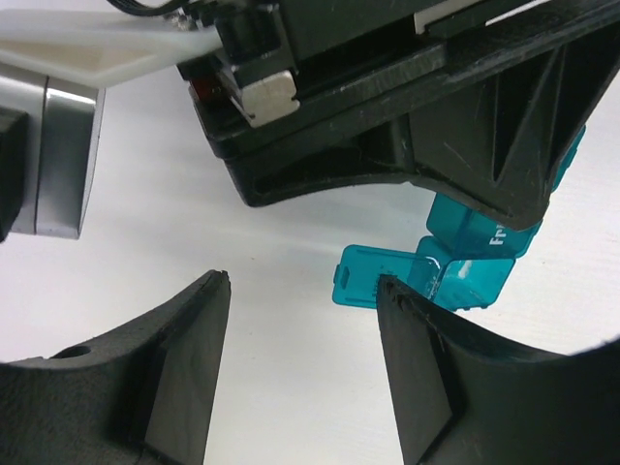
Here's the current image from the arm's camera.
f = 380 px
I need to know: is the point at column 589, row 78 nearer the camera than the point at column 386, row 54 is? no
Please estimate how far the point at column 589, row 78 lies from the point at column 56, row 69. ~4.9 in
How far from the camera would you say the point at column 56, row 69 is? ~2.7 in
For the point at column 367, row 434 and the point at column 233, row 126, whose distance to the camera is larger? the point at column 367, row 434
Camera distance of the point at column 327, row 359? ~10.1 in
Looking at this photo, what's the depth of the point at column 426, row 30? ~3.0 in
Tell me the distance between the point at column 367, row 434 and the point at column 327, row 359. ~2.6 in
